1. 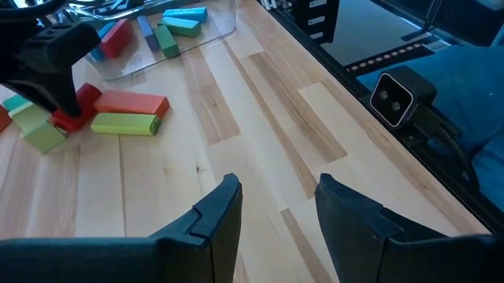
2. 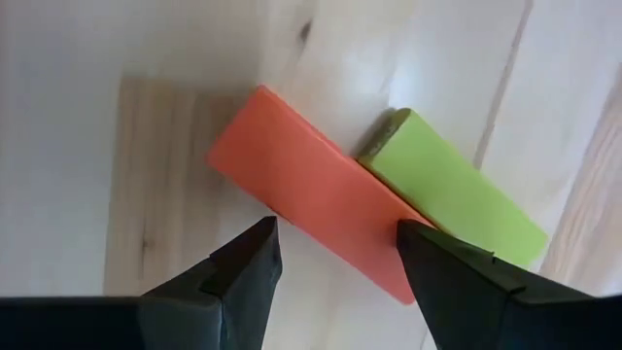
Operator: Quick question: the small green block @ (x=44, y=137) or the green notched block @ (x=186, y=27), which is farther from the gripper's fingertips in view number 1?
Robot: The green notched block
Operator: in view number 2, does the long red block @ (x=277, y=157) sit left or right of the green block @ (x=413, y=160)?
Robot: Left
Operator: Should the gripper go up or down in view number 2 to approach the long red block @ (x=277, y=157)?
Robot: Up
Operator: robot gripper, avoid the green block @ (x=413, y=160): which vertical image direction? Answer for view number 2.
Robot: Down
